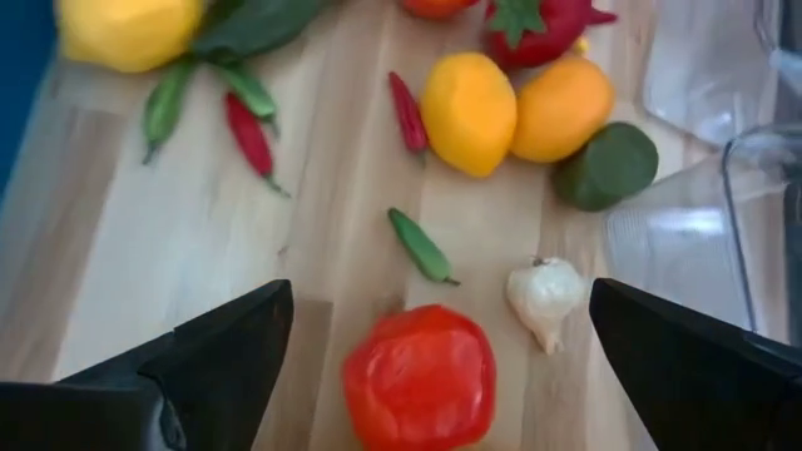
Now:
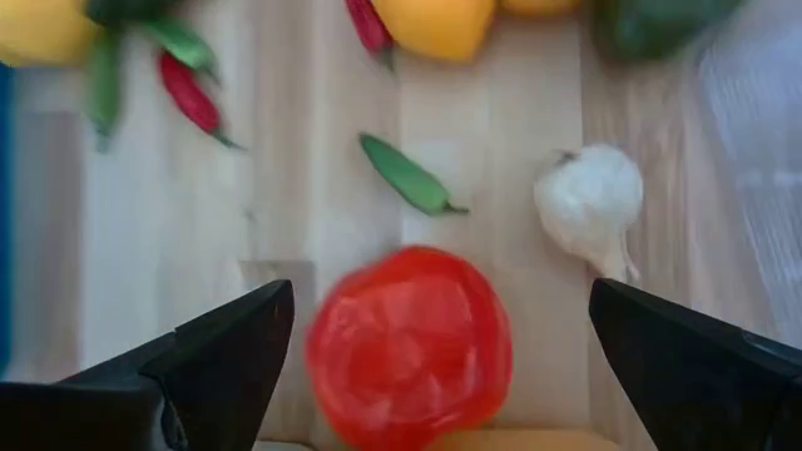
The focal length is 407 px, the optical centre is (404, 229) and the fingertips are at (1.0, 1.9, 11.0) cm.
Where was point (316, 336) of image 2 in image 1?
[357, 366]
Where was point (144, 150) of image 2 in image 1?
[188, 172]
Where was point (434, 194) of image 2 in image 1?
[442, 267]
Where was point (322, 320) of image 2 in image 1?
[364, 354]
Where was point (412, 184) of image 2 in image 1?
[428, 256]
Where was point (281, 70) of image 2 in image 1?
[333, 141]
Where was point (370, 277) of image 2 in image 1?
[409, 324]
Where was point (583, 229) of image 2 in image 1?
[544, 312]
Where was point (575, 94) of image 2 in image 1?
[537, 220]
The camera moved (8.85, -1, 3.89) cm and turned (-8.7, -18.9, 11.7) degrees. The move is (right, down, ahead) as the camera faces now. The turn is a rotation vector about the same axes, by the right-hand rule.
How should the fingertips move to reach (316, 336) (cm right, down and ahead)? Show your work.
In image 1: (357, 366)
Lens distortion: small
Corrected for the turn = (357, 366) rotated by (8.7, 18.9, -11.7) degrees = (514, 295)
Parallax in x = 514 - 316 = 198 px
Pixels from centre = 514 - 404 = 110 px
Depth = (focal length * move right - pixels from centre * move ahead) / parallax = (407 * 8.85 - 110 * 3.89) / 198 = (3601.95 - 427.9) / 198 = 3174.05 / 198 = 16.0 cm
Right of the camera = (x - centre x) * depth / focal length = (316 - 404) * 16.0 / 407 = -3.5 cm
Down from the camera = (y - centre y) * depth / focal length = (336 - 229) * 16.0 / 407 = 4.2 cm
Offset = (right, down, depth) - fingertips = (-3.5, 4.2, 16.0) - (1.0, 1.9, 11.0) = (-4.5, 2.3, 5.0) cm
Between the fingers? no
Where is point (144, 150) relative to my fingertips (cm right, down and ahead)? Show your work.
In image 1: (188, 172)
Lens distortion: small
Corrected for the turn = (188, 172) rotated by (8.7, 18.9, -11.7) degrees = (323, 146)
Parallax in x = 323 - 144 = 179 px
Pixels from centre = 323 - 404 = -81 px
Depth = (focal length * move right - pixels from centre * move ahead) / parallax = (407 * 8.85 - (-81) * 3.89) / 179 = (3601.95 - (-315.09)) / 179 = 3917.04 / 179 = 21.9 cm
Right of the camera ~ -14.2 cm
Down from the camera ~ -4.3 cm
Offset = (right, down, depth) - fingertips = (-14.2, -4.3, 21.9) - (1.0, 1.9, 11.0) = (-15.2, -6.2, 10.9) cm
Between the fingers? no
